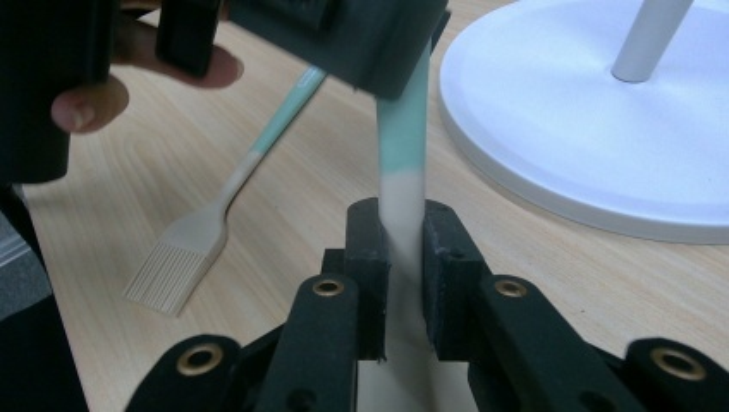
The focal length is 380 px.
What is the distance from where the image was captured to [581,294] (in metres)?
0.146

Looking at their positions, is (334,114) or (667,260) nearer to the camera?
(667,260)

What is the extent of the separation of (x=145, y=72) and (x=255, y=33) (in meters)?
0.285

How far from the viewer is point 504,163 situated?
6.90 inches

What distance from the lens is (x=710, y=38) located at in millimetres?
215

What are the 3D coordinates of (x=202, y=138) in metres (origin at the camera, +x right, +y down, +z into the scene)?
(-0.104, -0.043, 0.239)

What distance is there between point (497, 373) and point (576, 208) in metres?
0.122

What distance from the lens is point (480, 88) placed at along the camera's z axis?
8.47 inches

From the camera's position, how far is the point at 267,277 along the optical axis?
0.169 metres

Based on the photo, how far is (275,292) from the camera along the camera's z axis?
0.540 feet

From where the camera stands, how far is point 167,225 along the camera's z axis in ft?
0.646

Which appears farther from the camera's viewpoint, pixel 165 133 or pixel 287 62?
pixel 287 62

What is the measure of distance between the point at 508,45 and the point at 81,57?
22.6 centimetres

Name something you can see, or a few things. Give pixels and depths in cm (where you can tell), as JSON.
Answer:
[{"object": "pastry brush", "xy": [184, 258], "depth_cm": 17.5}, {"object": "handle", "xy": [401, 184]}]

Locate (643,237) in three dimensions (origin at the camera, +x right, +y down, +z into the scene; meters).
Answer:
(0.117, 0.014, 0.155)

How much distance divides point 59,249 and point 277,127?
0.439 feet

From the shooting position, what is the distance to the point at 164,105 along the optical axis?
26.8 cm

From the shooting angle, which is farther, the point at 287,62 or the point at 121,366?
the point at 287,62
